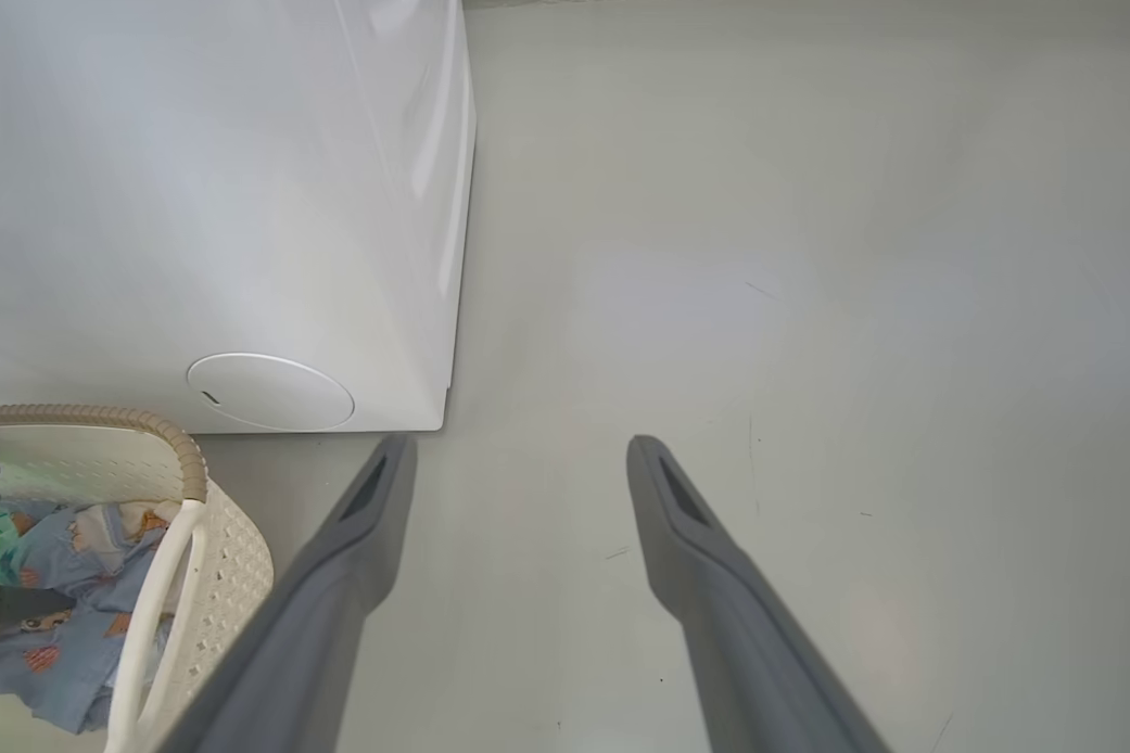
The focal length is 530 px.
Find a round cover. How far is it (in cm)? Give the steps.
Position in the image: (269, 391)
Endpoints: (187, 372), (352, 413)
Size in the image = √((352 - 187)² + (413 - 372)²) = 170 px
True size ≈ 10.5 cm
Distance from the camera = focal length · true size / size in the image = 530 · 10.5 / 170 = 32.7 cm
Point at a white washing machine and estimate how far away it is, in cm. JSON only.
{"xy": [137, 189], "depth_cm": 21.6}
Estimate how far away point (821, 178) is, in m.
0.541
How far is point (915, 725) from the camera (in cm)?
27.8
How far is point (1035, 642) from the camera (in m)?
0.292
